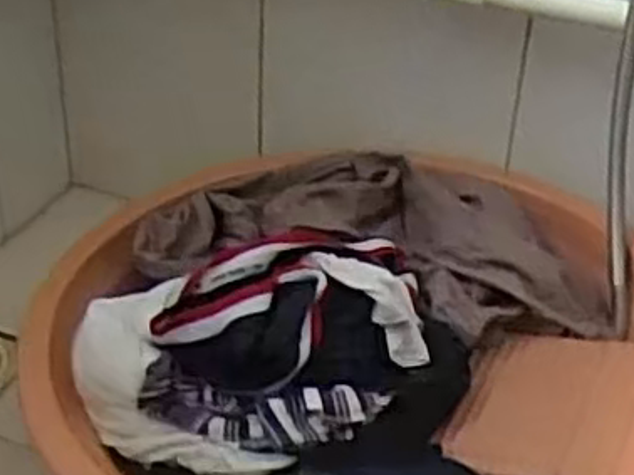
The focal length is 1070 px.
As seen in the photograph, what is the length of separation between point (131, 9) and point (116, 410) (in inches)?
19.36

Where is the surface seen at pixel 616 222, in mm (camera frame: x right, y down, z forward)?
(230, -12, 824)

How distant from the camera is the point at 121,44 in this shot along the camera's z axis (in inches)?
43.27

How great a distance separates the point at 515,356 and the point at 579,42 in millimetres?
277

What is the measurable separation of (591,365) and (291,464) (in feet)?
0.787

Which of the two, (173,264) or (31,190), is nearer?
(173,264)

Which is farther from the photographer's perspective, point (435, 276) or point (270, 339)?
point (435, 276)

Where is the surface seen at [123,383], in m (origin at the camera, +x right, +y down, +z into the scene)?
(-0.130, 0.098, 0.712)

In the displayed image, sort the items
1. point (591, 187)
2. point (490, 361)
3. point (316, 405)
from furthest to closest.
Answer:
point (591, 187) > point (490, 361) > point (316, 405)

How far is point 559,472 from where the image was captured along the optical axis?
0.682 meters

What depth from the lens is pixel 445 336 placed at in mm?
796

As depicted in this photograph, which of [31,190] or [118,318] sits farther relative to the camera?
[31,190]

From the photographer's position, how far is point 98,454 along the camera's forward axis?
67.8 centimetres

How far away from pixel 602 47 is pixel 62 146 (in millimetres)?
605

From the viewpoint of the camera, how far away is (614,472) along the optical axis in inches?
26.52

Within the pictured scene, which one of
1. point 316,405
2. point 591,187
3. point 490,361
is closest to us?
point 316,405

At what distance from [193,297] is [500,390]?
0.226 meters

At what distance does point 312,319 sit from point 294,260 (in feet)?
0.190

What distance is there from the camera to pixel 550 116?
3.110 ft

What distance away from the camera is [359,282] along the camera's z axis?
734 mm

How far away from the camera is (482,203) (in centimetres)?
90.4

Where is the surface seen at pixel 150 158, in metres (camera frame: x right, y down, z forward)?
(-0.192, -0.091, 1.218)

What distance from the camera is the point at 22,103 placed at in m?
1.138
